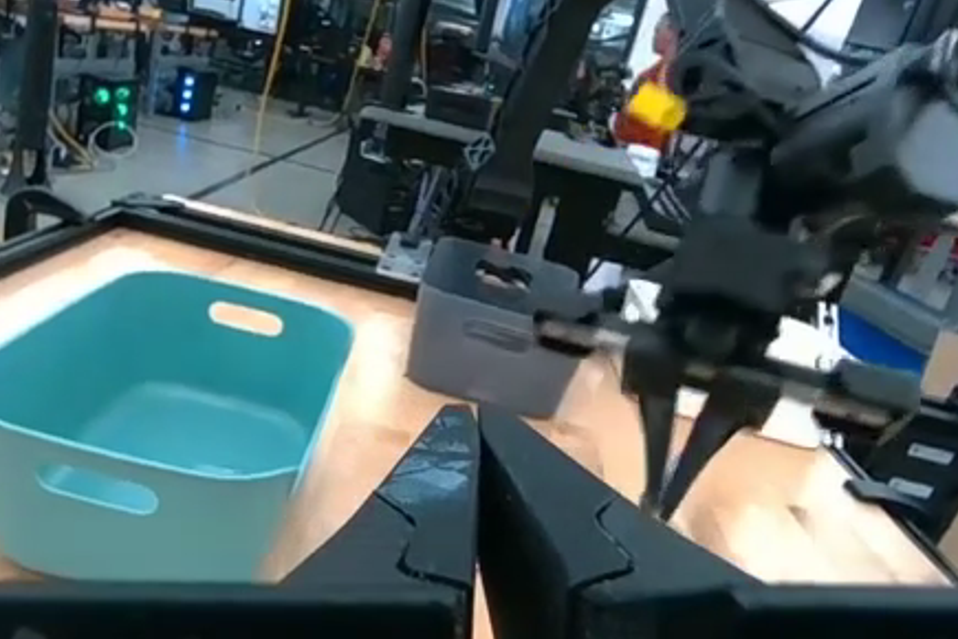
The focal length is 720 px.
measured fingertip distance to the translucent grey plastic bin @ (476, 360): 45cm
